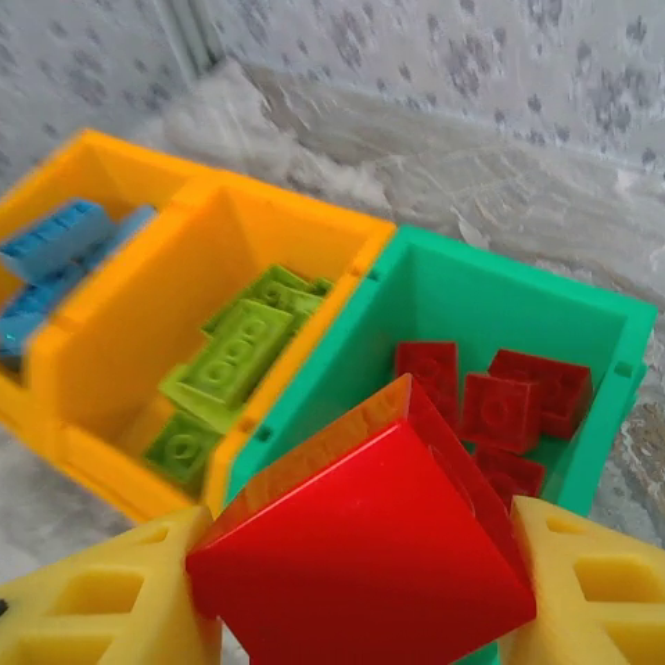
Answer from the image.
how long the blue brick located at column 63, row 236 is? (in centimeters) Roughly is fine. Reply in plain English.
Looks like 7 centimetres.
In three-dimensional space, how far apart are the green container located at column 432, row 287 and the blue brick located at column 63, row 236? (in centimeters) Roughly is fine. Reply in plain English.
roughly 23 centimetres
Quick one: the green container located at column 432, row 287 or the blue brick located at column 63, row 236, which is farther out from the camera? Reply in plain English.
That's the blue brick.
